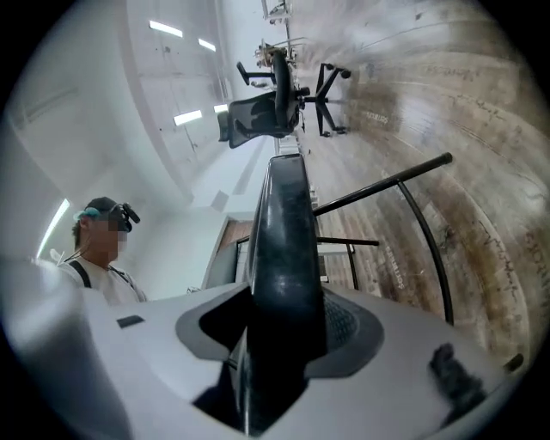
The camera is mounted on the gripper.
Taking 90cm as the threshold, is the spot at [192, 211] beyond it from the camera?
yes
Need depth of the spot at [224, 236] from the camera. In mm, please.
~1946mm
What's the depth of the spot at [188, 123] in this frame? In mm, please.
~2937mm
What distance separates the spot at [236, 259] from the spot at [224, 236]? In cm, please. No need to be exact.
~132cm
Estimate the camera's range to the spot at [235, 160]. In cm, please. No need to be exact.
~369cm
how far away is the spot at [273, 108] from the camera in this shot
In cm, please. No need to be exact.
~99cm
